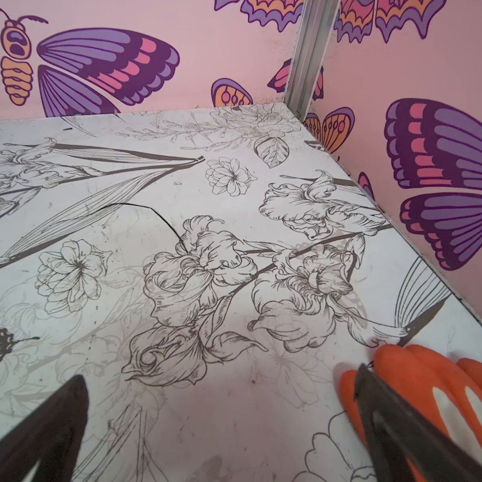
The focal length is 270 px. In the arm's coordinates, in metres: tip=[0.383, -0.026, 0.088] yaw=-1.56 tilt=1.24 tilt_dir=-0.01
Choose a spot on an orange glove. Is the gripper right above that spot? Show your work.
Orange glove: at (476, 407)
Where the gripper would land: (210, 438)
Gap right in the picture ≈ 0.145 m
Gap up in the picture ≈ 0.009 m
Picture right, in the arm's axes = (cos(yaw), sin(yaw)) = (cos(-1.56), sin(-1.56)) = (0.011, -1.000)
Picture up, in the arm's axes = (-sin(yaw), cos(yaw)) = (1.000, 0.011)
Move = gap right * picture right + gap up * picture up = 0.145 * (0.011, -1.000) + 0.009 * (1.000, 0.011) = (0.011, -0.145) m
Goal = tip + move = (0.383, -0.026) + (0.011, -0.145) = (0.394, -0.171) m
Distance to move = sqrt(0.011^2 + (-0.145)^2) = 0.145 m
Lined up (within 0.02 m)? 0.145 >= 0.02, so no
